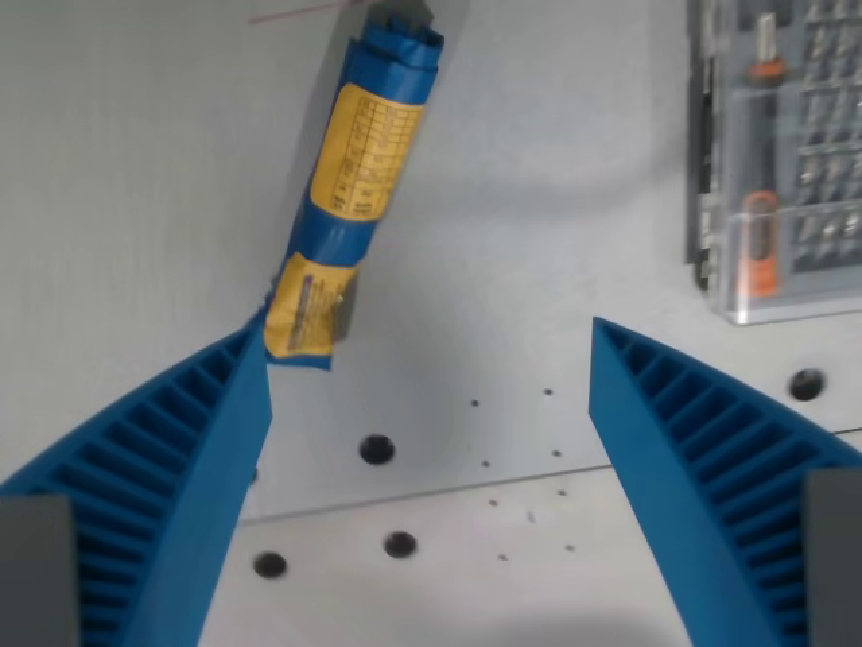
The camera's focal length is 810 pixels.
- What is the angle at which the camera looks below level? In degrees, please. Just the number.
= 64
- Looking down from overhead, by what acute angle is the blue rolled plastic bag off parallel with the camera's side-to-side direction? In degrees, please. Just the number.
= 70
